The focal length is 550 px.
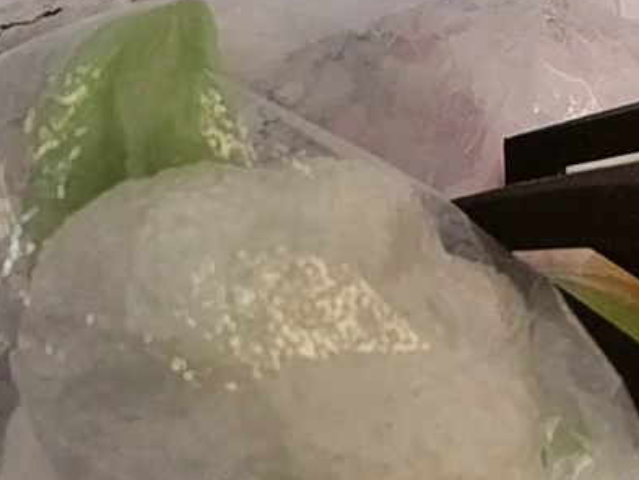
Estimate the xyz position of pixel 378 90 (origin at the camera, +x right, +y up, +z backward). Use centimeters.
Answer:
(1.8, 4.5, -16.0)

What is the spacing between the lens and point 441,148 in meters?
0.168

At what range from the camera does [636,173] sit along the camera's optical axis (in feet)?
0.229

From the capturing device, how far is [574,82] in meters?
0.218

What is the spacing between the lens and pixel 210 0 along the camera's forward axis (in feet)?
0.454

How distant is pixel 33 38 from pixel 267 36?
62mm

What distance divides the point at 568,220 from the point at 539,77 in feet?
0.488

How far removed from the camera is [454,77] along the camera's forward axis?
178mm

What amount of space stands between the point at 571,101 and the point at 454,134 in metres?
0.079

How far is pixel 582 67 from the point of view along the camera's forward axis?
22.5 cm

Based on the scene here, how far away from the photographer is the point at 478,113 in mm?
180

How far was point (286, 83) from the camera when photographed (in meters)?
0.145

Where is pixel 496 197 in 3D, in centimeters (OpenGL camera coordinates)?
(3.0, 0.8, -9.1)

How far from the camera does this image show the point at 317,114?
147mm

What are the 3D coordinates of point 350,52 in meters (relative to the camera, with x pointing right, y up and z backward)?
(0.010, 0.056, -0.158)
